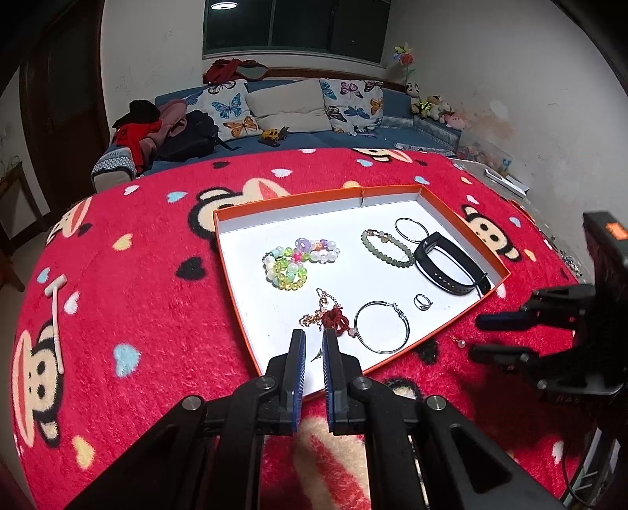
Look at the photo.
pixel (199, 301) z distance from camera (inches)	7.6
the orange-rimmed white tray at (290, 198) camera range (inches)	10.1
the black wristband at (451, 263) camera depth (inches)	10.4
